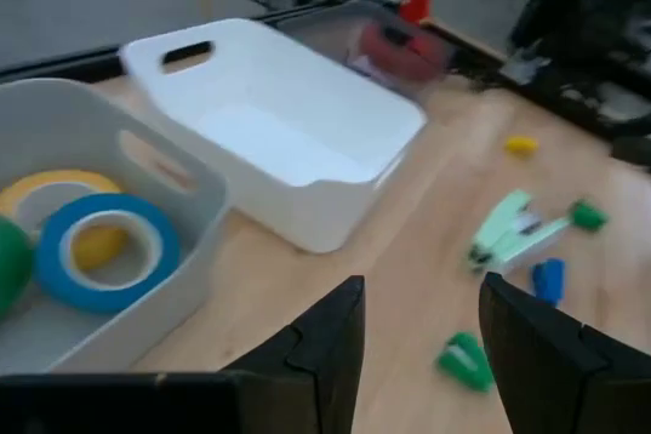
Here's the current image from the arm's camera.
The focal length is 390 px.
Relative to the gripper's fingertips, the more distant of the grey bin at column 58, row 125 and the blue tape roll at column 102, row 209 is the grey bin.
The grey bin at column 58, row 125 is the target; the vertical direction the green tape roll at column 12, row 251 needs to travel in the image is up.
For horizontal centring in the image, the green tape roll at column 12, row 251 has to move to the right.
